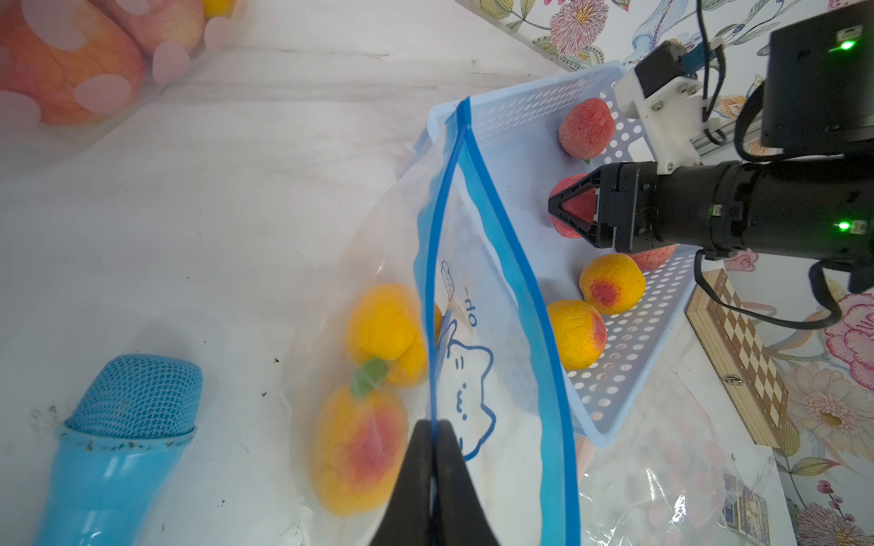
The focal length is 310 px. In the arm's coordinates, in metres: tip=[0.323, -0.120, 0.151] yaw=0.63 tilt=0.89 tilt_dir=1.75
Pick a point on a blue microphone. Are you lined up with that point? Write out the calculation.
Blue microphone: pixel (125, 435)
Where the gripper would land if lowered vertically: (336, 401)
Offset right in the image ~ -0.097 m
Offset up in the image ~ -0.005 m
Image right, in the arm's axes = (cos(yaw), sin(yaw)) = (cos(0.63), sin(0.63)) = (0.808, 0.589)
Image up, in the arm's axes = (-sin(yaw), cos(yaw)) = (-0.589, 0.808)
Move = offset right * image right + offset up * image up = -0.097 * (0.808, 0.589) + (-0.005) * (-0.589, 0.808) = (-0.075, -0.061) m
Goal = tip + move = (0.323, -0.120) + (-0.075, -0.061) = (0.248, -0.181) m
Length of the move = sqrt((-0.075)**2 + (-0.061)**2) = 0.097 m
Lined up (within 0.02 m)? 0.097 >= 0.02, so no
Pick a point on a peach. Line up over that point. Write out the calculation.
Peach: pixel (71, 63)
Where the gripper would land if lowered vertically: (336, 401)
Offset right in the image ~ -0.148 m
Offset up in the image ~ 0.147 m
Image right, in the arm's axes = (cos(yaw), sin(yaw)) = (cos(0.63), sin(0.63)) = (0.808, 0.589)
Image up, in the arm's axes = (-sin(yaw), cos(yaw)) = (-0.589, 0.808)
Move = offset right * image right + offset up * image up = -0.148 * (0.808, 0.589) + 0.147 * (-0.589, 0.808) = (-0.206, 0.032) m
Goal = tip + move = (0.323, -0.120) + (-0.206, 0.032) = (0.117, -0.088) m
Length of the move = sqrt((-0.206)**2 + 0.032**2) = 0.208 m
Lined up before the move (within 0.02 m)? 0.208 >= 0.02, so no
